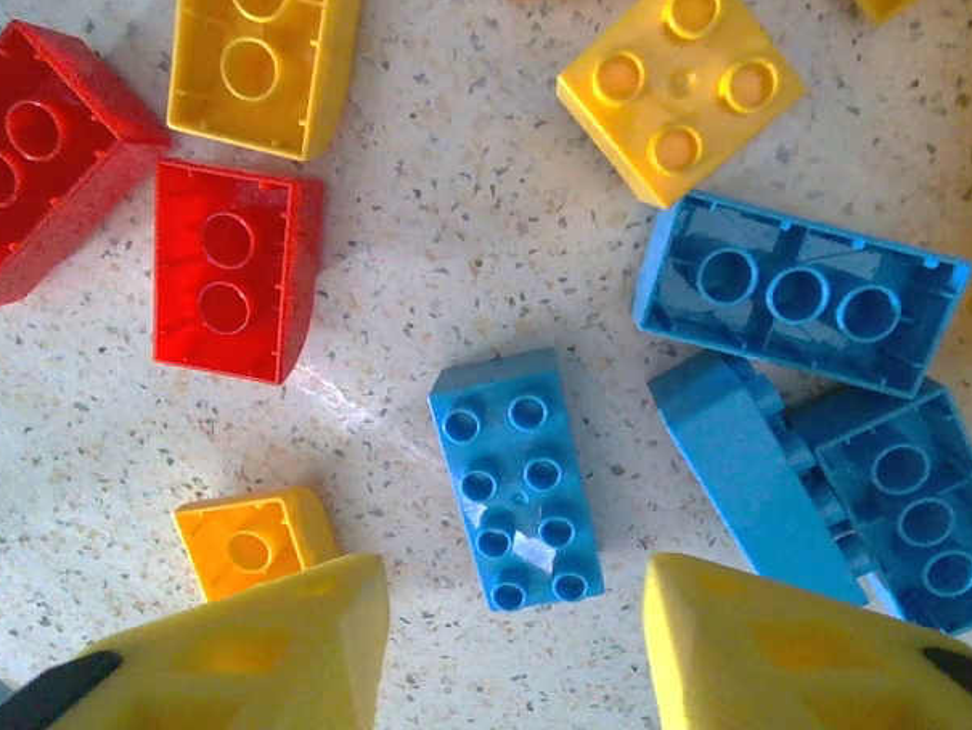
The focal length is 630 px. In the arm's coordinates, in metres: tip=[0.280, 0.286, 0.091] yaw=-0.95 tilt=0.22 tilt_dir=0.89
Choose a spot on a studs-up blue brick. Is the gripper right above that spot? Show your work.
Studs-up blue brick: pixel (516, 478)
Spot straight below the gripper: (527, 436)
Offset right in the image ≈ -0.003 m
Offset up in the image ≈ -0.013 m
Image right, in the arm's axes = (cos(yaw), sin(yaw)) = (cos(-0.95), sin(-0.95)) = (0.582, -0.813)
Image up, in the arm's axes = (-sin(yaw), cos(yaw)) = (0.813, 0.582)
Move = offset right × image right + offset up × image up = -0.003 × (0.582, -0.813) + (-0.013) × (0.813, 0.582) = (-0.012, -0.005) m
Target = tip + move = (0.280, 0.286) + (-0.012, -0.005) = (0.268, 0.281) m
Distance to move = √((-0.012)² + (-0.005)²) = 0.013 m
Lined up (within 0.02 m)? 0.013 < 0.02, so yes
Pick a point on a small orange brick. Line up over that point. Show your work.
Small orange brick: pixel (246, 541)
Spot straight below the gripper: (527, 436)
Offset right in the image ≈ -0.074 m
Offset up in the image ≈ -0.032 m
Image right, in the arm's axes = (cos(yaw), sin(yaw)) = (cos(-0.95), sin(-0.95)) = (0.582, -0.813)
Image up, in the arm's axes = (-sin(yaw), cos(yaw)) = (0.813, 0.582)
Move = offset right × image right + offset up × image up = -0.074 × (0.582, -0.813) + (-0.032) × (0.813, 0.582) = (-0.069, 0.042) m
Target = tip + move = (0.280, 0.286) + (-0.069, 0.042) = (0.211, 0.328) m
Distance to move = √((-0.069)² + 0.042²) = 0.081 m
Lined up to begin with (within 0.02 m)? 0.081 ≥ 0.02, so no
